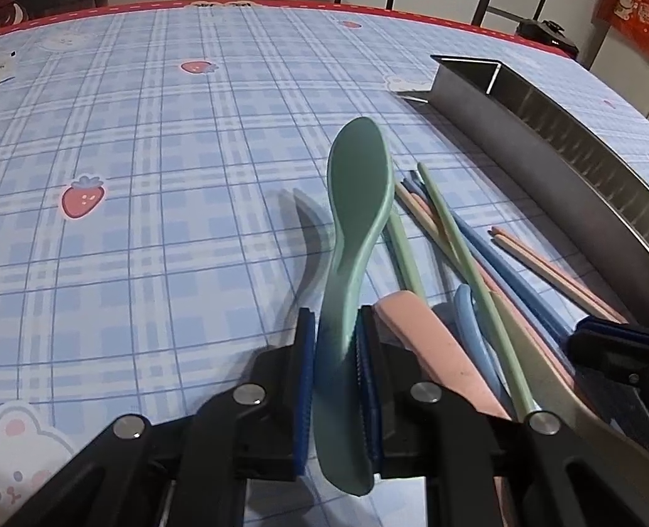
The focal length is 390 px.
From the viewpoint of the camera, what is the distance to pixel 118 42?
0.282 metres

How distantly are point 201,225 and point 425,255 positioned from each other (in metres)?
0.108

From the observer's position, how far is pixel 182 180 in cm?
18.7

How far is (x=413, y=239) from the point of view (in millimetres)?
192

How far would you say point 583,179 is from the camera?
0.631ft

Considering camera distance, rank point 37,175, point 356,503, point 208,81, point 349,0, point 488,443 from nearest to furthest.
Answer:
point 488,443
point 356,503
point 37,175
point 208,81
point 349,0

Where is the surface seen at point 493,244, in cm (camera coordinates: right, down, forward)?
(9.3, -0.9, 20.0)

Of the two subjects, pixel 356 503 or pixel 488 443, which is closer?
pixel 488 443

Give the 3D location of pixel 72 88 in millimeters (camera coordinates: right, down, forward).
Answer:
(-193, -126, 225)

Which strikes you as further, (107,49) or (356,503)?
(107,49)

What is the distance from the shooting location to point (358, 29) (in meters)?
0.390

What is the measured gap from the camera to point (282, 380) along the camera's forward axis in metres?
0.090

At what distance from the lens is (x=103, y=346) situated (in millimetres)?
127

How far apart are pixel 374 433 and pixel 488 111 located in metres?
0.242

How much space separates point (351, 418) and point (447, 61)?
0.279 metres

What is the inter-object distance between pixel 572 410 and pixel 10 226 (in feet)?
0.873

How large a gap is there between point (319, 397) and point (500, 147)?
221 millimetres

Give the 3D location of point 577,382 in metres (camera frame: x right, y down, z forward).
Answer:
(0.118, 0.059, 0.148)

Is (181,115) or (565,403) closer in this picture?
(565,403)

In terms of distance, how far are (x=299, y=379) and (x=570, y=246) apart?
0.208 m

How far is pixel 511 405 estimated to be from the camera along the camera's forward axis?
12.6 cm

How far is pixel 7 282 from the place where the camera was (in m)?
0.129

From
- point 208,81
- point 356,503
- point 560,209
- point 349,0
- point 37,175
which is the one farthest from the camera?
point 349,0
